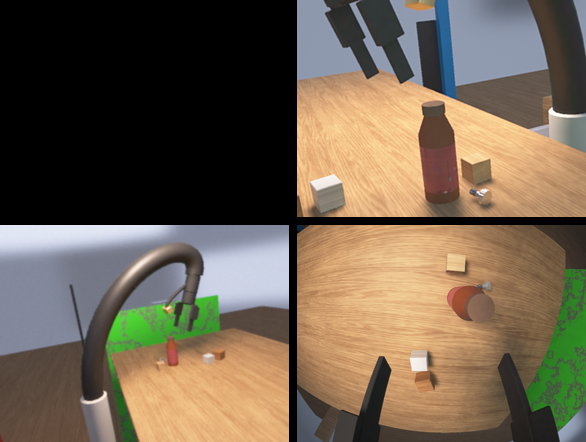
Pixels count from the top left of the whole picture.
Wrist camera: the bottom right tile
Along the camera's viewing axis, the bolt at (485, 285) is 0.218 meters out.
The z-distance from the camera to point (555, 354) is 0.383 meters.
Comparing the cube at (419, 360) with the bottle at (473, 305), the object at greater depth is the cube.
From the lens, the block at (424, 381) is about 0.262 meters away.
In this image, the depth of point (418, 291) is roughly 0.231 meters.
The estimated depth of point (366, 339) from the camera is 0.261 meters.
